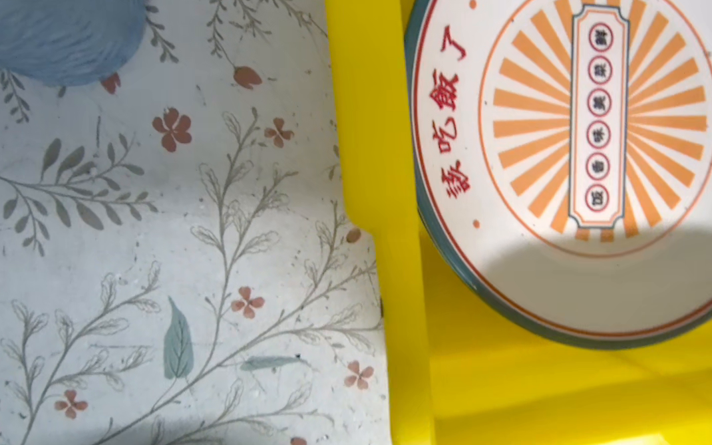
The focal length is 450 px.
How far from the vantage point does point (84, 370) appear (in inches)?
8.63

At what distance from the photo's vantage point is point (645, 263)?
0.198 m

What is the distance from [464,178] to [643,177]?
0.298 feet

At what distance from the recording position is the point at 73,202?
222 mm

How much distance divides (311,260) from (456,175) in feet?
0.257

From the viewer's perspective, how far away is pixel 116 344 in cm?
22.0

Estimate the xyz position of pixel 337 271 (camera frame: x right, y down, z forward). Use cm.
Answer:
(-0.7, 2.3, 22.1)

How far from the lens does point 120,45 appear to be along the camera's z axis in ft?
0.692

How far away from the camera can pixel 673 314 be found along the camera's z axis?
181 millimetres

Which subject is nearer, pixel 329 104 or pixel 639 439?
pixel 639 439

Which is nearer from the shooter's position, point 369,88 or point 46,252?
point 369,88

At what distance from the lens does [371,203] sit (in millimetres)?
125

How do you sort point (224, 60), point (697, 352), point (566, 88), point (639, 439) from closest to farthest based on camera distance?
point (639, 439)
point (697, 352)
point (566, 88)
point (224, 60)

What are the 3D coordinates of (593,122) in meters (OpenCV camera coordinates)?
(0.113, -0.044, 0.203)

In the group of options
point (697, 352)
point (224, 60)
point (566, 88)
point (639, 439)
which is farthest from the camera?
point (224, 60)

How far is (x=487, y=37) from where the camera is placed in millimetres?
203

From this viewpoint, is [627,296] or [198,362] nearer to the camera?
[627,296]

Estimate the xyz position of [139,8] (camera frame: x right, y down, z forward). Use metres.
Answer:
(-0.088, -0.082, 0.216)

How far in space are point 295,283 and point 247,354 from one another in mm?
39

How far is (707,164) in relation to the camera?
200mm

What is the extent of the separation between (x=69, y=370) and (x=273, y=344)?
0.088 metres

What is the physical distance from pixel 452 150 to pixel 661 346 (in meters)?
0.127
